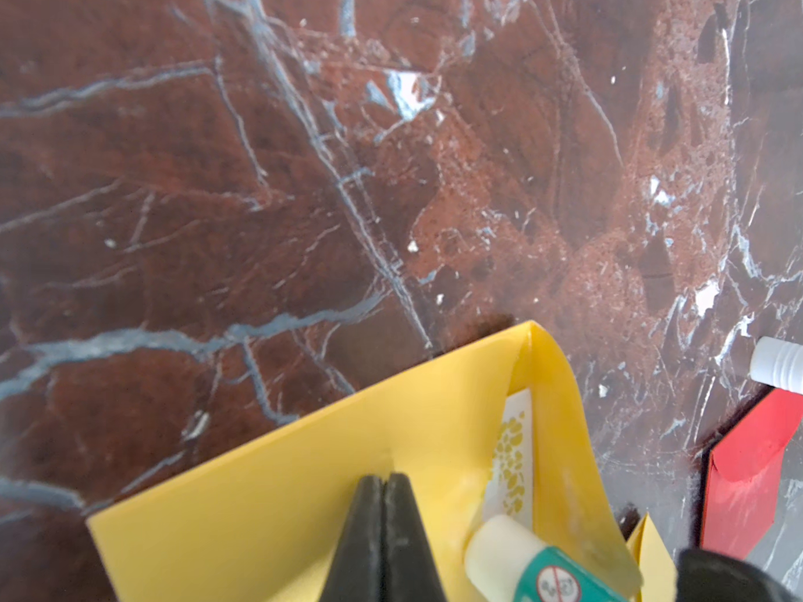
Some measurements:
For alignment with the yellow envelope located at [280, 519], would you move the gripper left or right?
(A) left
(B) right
(A) left
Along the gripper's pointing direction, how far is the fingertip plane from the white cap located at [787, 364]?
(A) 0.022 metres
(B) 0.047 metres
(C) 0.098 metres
(C) 0.098 metres
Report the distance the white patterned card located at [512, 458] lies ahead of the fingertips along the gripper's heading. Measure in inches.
0.9 inches
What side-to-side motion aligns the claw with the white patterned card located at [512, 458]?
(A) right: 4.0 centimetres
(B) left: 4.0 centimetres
(A) right: 4.0 centimetres
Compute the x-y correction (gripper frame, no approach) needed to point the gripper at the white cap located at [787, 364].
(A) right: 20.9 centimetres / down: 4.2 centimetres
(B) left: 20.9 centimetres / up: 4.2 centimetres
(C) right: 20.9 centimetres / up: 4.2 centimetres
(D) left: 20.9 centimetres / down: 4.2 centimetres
(A) right: 20.9 centimetres / down: 4.2 centimetres
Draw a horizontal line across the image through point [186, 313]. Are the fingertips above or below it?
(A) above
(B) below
(B) below
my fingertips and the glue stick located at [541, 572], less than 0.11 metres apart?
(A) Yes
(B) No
(A) Yes
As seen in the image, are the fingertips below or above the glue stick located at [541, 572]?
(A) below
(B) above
(B) above
